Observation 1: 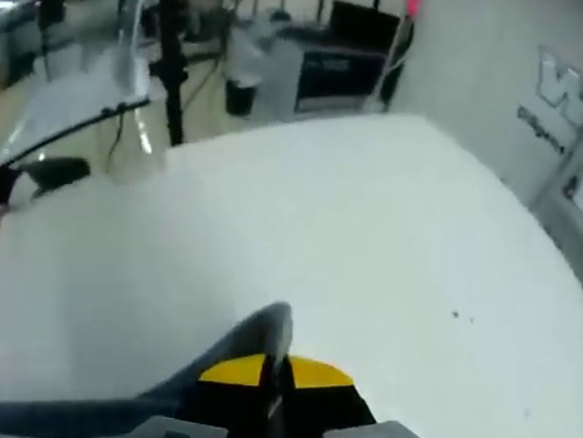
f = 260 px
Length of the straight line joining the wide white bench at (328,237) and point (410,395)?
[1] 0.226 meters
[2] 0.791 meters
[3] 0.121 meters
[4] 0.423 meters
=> 1
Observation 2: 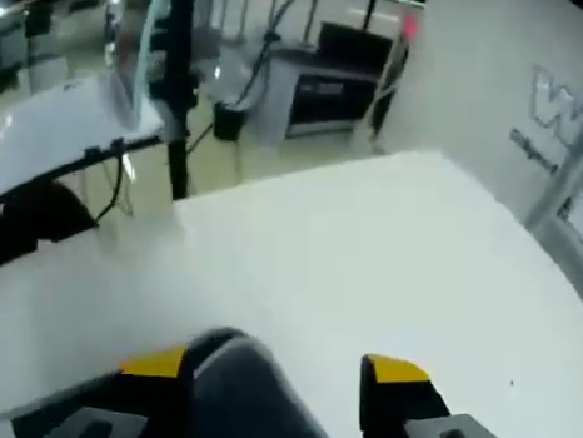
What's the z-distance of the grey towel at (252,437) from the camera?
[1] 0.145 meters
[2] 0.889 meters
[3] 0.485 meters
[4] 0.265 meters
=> 1
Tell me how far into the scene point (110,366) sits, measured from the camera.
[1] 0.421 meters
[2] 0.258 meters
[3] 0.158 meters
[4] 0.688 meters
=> 3
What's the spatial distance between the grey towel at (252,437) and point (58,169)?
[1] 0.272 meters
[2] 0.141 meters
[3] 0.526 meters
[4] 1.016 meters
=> 1
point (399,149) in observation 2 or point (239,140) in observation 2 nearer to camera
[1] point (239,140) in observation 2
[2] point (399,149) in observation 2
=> 1
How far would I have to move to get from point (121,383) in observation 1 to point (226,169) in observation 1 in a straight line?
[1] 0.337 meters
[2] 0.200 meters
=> 1
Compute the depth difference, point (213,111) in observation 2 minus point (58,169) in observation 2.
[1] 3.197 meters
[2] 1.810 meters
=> 2
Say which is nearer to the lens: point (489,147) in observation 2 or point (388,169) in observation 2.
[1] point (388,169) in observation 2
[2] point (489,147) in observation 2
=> 1
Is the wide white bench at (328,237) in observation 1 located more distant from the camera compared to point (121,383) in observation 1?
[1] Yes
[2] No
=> 1
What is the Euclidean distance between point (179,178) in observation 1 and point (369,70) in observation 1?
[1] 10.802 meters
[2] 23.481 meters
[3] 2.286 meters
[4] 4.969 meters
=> 3
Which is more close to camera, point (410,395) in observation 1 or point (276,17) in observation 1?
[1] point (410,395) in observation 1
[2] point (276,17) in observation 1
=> 1
